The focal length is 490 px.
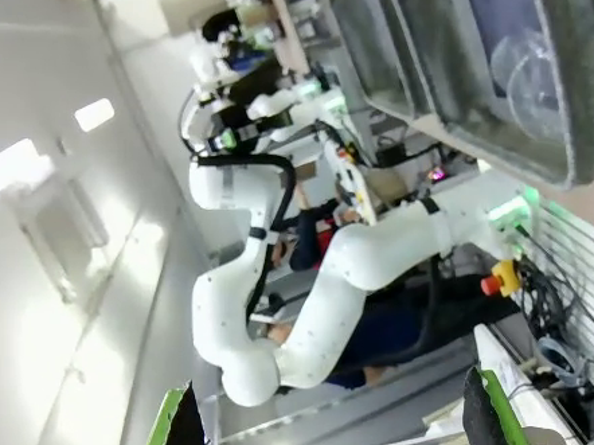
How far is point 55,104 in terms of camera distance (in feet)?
11.74

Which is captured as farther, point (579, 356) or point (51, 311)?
point (51, 311)

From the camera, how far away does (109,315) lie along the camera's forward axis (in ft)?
10.33

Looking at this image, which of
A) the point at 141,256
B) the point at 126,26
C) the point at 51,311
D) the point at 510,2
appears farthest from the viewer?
the point at 126,26

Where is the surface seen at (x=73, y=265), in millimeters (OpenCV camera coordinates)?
(-1453, 257, 2950)

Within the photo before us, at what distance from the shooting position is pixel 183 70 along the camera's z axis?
19.158ft

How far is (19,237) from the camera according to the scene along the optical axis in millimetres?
2468

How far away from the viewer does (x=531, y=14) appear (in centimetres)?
41.4

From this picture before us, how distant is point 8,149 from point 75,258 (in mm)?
847

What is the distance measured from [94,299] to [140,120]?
3246 millimetres

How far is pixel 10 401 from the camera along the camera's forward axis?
1.86 m

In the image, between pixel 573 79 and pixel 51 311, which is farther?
pixel 51 311

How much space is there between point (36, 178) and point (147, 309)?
4.696 ft

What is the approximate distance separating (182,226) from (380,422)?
328.3 cm

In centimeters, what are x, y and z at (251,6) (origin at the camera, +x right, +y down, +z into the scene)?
(-24.3, -114.8, 242.3)

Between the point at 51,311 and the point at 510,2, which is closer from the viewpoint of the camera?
the point at 510,2

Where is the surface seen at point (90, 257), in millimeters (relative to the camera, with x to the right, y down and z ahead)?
(-1452, 226, 3240)

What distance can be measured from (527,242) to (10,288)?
2366 millimetres

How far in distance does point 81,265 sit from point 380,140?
82.26 inches

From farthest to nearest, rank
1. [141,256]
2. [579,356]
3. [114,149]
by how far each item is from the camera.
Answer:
[114,149], [141,256], [579,356]

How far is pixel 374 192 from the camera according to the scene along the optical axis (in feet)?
8.43

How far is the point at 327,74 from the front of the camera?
2.39m

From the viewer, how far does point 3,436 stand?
170.5 cm
